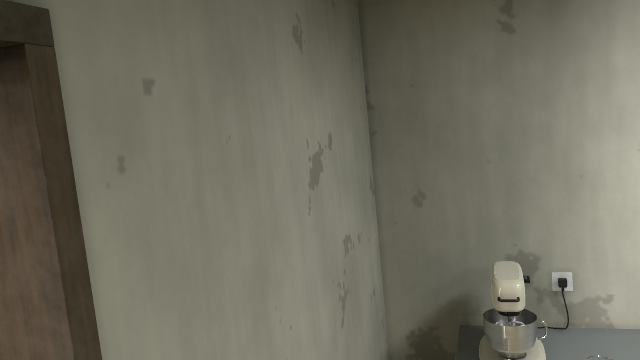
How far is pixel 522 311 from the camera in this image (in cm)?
215.6

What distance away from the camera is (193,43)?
1066 millimetres

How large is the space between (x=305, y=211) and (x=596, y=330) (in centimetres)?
152.2

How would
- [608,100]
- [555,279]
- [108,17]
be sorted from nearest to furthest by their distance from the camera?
[108,17], [608,100], [555,279]

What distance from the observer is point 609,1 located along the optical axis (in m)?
2.166

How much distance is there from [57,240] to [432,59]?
1.999m

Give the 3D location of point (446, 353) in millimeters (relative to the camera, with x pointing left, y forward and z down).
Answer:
(-602, 2569, 826)

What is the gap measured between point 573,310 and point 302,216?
1.471 m

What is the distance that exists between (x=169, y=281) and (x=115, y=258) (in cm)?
14.8

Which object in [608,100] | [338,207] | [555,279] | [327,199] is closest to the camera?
[327,199]

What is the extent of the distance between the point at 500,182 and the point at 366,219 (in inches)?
24.23

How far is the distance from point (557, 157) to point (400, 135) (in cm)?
67.8

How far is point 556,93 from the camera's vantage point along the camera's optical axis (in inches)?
89.37

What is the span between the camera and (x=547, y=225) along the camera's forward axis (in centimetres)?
235.3

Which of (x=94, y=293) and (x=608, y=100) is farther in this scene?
(x=608, y=100)

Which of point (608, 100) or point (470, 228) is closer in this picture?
point (608, 100)

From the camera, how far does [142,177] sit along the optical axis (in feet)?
2.910

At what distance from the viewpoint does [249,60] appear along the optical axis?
4.304 feet

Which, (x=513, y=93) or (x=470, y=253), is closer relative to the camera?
(x=513, y=93)

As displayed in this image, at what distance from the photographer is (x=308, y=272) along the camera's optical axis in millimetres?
1623

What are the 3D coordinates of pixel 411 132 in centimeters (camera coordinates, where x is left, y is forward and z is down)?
(-41.9, 247.4, -21.8)

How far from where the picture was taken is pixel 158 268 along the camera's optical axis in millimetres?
914

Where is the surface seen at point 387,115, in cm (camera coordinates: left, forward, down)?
(-31.2, 249.6, -29.8)
